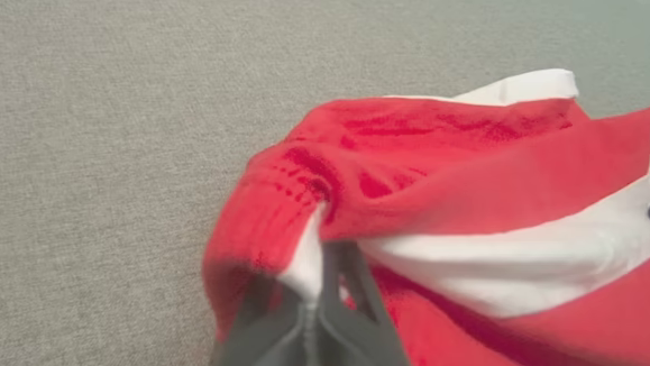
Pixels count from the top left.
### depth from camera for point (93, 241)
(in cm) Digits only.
19.3

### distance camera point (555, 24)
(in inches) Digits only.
18.3

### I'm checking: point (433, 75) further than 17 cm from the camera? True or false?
True.

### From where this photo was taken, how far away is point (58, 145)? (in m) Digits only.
0.218

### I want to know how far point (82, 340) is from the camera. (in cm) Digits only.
17.0

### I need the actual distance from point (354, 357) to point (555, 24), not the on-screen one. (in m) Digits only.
0.461

